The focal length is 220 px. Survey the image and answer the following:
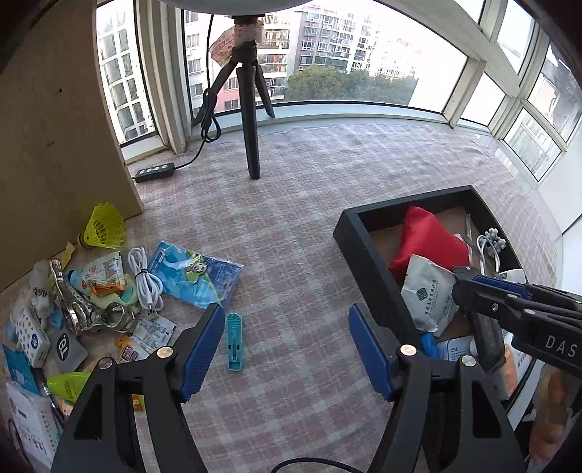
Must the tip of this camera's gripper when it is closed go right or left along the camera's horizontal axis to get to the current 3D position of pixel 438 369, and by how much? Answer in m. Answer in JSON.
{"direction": "right", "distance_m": 0.058}

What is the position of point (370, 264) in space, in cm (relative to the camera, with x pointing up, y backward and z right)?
(-1.7, -20.7, 8.0)

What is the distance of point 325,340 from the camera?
0.206 metres

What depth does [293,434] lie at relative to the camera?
155mm

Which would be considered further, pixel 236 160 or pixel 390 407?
pixel 236 160

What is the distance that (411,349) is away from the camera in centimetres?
7.2

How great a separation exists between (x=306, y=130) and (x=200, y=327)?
15.68 inches

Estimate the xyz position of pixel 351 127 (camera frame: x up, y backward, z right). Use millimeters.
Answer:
(254, -412, 136)

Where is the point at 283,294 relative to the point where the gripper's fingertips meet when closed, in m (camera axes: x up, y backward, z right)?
(-0.014, -0.095, -0.004)

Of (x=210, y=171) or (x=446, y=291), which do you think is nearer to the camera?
(x=446, y=291)

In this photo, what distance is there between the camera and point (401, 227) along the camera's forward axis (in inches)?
11.22

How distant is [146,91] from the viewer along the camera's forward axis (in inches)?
9.33

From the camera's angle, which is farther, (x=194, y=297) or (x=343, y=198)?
(x=343, y=198)

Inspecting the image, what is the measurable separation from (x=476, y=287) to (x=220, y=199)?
0.286 meters

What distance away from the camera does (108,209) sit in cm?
21.6

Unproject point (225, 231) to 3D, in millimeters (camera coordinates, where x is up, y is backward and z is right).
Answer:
(19, -256, -73)

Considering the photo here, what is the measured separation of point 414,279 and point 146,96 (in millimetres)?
456

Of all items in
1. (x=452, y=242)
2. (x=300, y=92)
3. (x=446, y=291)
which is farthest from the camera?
(x=300, y=92)

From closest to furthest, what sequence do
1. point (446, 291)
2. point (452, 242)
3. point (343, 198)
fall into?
point (446, 291)
point (452, 242)
point (343, 198)

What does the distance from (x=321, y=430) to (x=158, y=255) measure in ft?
0.828

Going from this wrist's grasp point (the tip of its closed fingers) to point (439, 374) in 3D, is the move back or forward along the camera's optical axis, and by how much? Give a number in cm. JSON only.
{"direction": "back", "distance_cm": 7.2}

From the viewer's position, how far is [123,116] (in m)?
0.256

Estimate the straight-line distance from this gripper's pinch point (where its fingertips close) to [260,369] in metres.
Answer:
0.100

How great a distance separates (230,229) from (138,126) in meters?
0.273

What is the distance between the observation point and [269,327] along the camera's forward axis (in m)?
0.207

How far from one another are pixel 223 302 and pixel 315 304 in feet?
0.303

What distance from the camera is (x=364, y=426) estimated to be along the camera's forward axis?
16.1 centimetres
